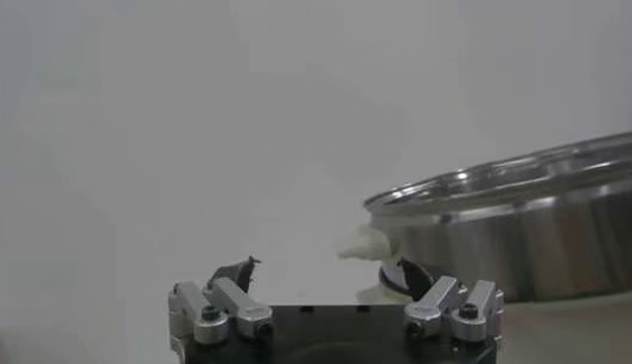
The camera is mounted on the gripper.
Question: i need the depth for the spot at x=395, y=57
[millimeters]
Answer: Maybe 709 mm.

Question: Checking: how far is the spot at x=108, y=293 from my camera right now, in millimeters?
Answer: The spot at x=108, y=293 sits about 592 mm away.

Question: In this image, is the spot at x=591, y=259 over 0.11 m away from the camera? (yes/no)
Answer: Yes.

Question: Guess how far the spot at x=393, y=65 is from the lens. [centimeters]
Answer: Maybe 70.7 cm.

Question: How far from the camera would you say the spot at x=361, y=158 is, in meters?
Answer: It's roughly 0.693 m from the lens.

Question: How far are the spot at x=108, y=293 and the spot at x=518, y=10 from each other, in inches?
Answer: Best guess: 35.9 in.

